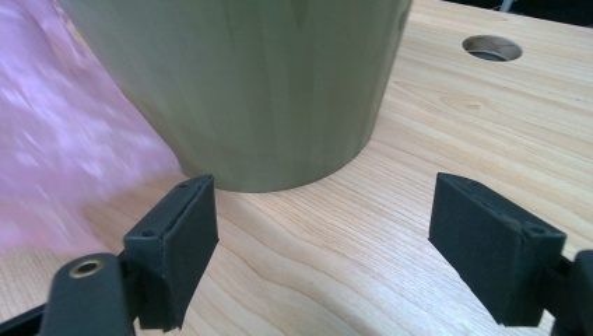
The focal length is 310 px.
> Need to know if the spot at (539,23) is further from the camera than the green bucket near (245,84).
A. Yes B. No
A
